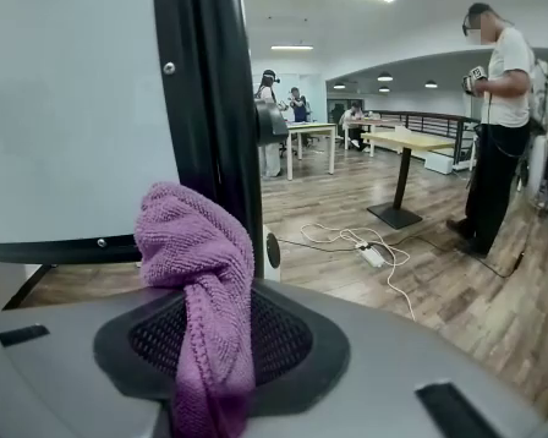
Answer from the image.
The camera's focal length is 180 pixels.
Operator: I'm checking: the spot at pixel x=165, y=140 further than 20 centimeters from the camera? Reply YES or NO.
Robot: NO.
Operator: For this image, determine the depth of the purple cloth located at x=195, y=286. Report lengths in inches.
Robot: Around 3.4 inches.
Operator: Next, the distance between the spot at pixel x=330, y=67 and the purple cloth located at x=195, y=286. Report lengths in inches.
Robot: Around 222.9 inches.
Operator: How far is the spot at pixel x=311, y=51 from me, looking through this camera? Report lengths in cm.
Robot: Around 356.4 centimeters.
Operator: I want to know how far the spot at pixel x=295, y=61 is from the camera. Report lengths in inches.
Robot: Around 142.9 inches.
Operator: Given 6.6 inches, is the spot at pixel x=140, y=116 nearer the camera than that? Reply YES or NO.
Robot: YES.
